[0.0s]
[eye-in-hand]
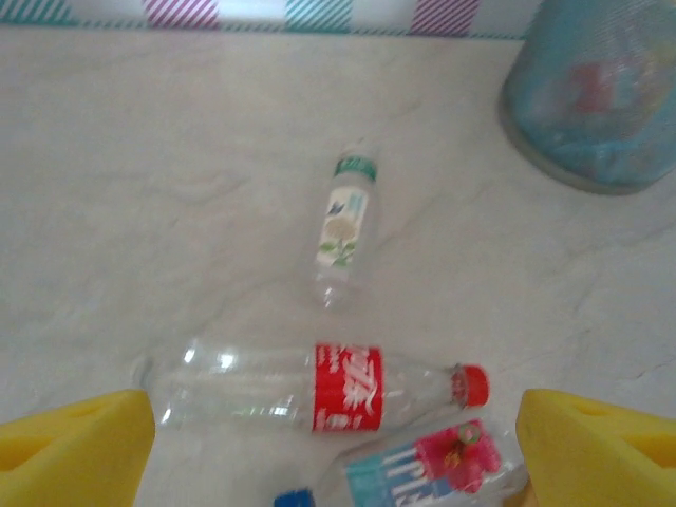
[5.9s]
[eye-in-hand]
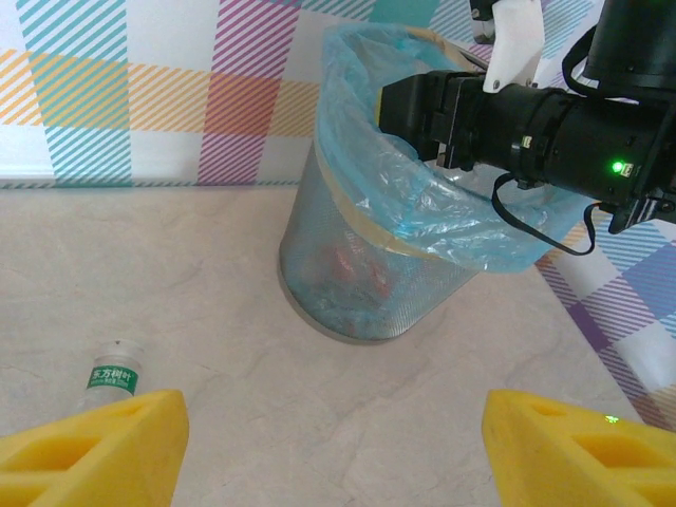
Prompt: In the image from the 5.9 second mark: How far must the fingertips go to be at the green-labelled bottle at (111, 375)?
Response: 33.8 cm away.

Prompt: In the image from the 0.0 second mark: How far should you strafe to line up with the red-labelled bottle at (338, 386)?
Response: Around 0.4 cm right.

